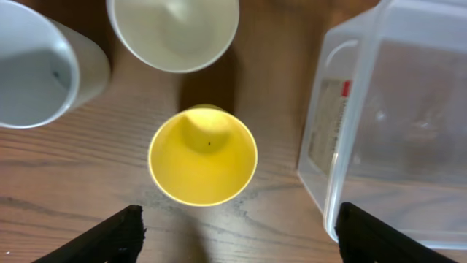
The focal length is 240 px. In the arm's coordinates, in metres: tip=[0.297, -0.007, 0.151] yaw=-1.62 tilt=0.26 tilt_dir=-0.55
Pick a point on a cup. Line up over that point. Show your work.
Cup: at (203, 152)
Where the gripper would land: (215, 129)
Offset right in the picture: about -0.013 m
Offset up in the picture: about -0.025 m
Picture right, in the arm's axes = (cos(yaw), sin(yaw)) = (cos(-1.62), sin(-1.62)) = (-0.049, -0.999)
Picture up, in the arm's axes = (-sin(yaw), cos(yaw)) = (0.999, -0.049)
Move = offset right * picture right + offset up * picture up = -0.013 * (-0.049, -0.999) + (-0.025) * (0.999, -0.049) = (-0.024, 0.014) m
Target = tip + move = (0.297, -0.007) + (-0.024, 0.014) = (0.273, 0.007) m
Distance to move = sqrt((-0.024)^2 + 0.014^2) = 0.028 m
Lined up to begin with (within 0.02 m)? 0.028 >= 0.02, so no
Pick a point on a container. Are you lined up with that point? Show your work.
Container: at (383, 161)
Where the gripper would land: (215, 129)
Offset right in the picture: about 0.202 m
Offset up in the picture: about -0.044 m
Picture right, in the arm's axes = (cos(yaw), sin(yaw)) = (cos(-1.62), sin(-1.62)) = (-0.049, -0.999)
Picture up, in the arm's axes = (-sin(yaw), cos(yaw)) = (0.999, -0.049)
Move = offset right * picture right + offset up * picture up = 0.202 * (-0.049, -0.999) + (-0.044) * (0.999, -0.049) = (-0.054, -0.200) m
Target = tip + move = (0.297, -0.007) + (-0.054, -0.200) = (0.243, -0.207) m
Distance to move = sqrt((-0.054)^2 + (-0.200)^2) = 0.207 m
Lined up (within 0.02 m)? 0.207 >= 0.02, so no
